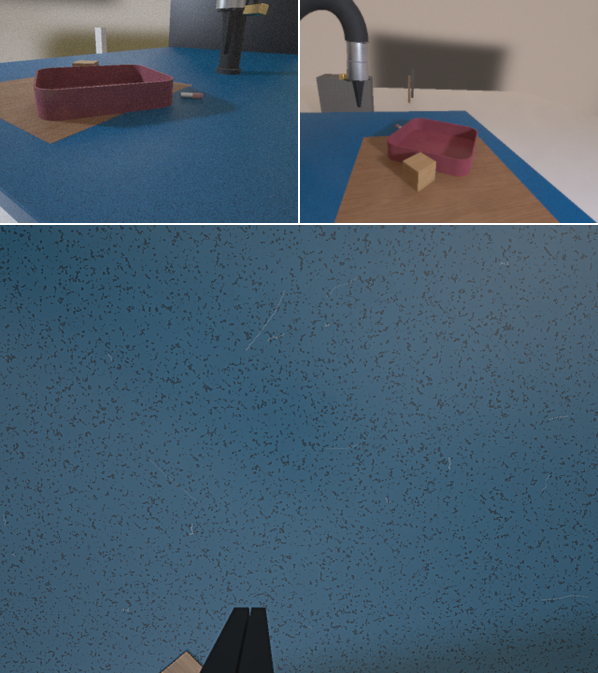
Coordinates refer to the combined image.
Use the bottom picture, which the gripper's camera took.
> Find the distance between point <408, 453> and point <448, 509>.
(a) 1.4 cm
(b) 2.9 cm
b
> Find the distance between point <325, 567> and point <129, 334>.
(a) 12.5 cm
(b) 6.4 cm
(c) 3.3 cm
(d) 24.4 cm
a
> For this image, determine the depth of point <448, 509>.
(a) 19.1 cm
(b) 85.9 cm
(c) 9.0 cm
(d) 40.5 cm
a
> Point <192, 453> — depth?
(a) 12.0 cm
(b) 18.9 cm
b
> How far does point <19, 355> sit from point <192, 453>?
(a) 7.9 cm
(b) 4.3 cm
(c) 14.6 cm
a
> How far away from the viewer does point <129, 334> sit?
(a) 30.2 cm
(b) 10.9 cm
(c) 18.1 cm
c
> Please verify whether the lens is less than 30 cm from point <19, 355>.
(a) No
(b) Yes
b
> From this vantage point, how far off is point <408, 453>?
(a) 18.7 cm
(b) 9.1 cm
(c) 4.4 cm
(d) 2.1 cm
a
